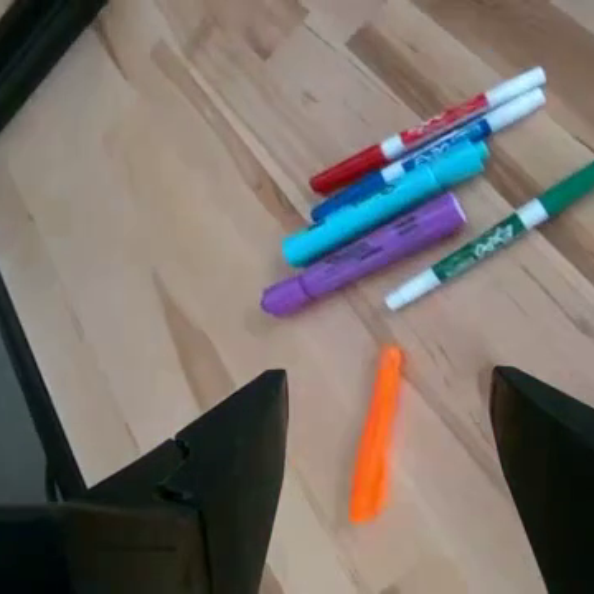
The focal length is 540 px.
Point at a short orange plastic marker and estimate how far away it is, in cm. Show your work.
Pixel: (373, 433)
Edges: (365, 523), (389, 343)
Span in pixels = √((389 - 365)² + (523 - 343)²) = 182 px
Real span ≈ 9.0 cm
Distance from the camera = focal length × real span / span in pixels = 540 × 9.0 / 182 = 26.7 cm
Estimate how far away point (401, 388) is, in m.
0.275
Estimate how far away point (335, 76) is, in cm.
33.0
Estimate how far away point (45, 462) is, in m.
0.367
